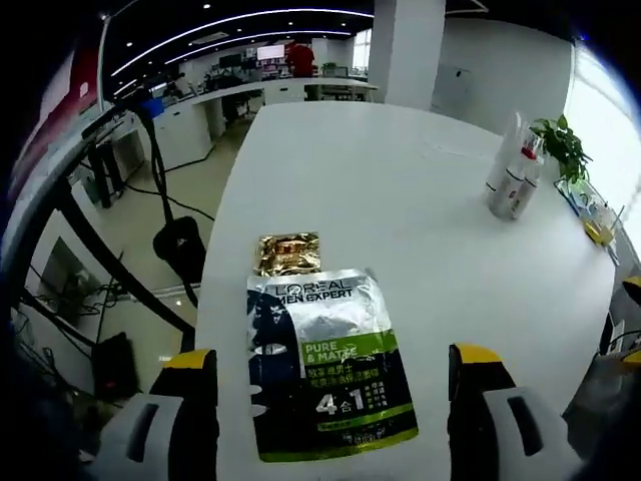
**Question:** What's the extra depth of the gold packet at pixel 288,253 beyond the green sachet at pixel 331,361 (centimeters)?
**Answer:** 6.5cm

**Question:** What's the depth to point 339,135 (centimeters)?
**Answer:** 43.4cm

**Question:** What's the distance between the gold packet at pixel 288,253 and the green sachet at pixel 331,361 (centimeters)?
**Answer:** 11.0cm

**Question:** the depth at point 169,154 (centimeters)?
**Answer:** 180.2cm

**Question:** Point 161,310 is how far from the camera (centimeters)?
**Answer:** 39.1cm

**Question:** Measure point 439,89 to point 161,310, straight line. Report lengths in centimeters.
**Answer:** 405.3cm

**Question:** Find the distance between point 472,121 and the camera. Report lengths in centimeters.
**Answer:** 206.0cm

**Question:** Estimate the distance from the camera to point 387,153. Report lengths in centimeters.
**Answer:** 38.0cm

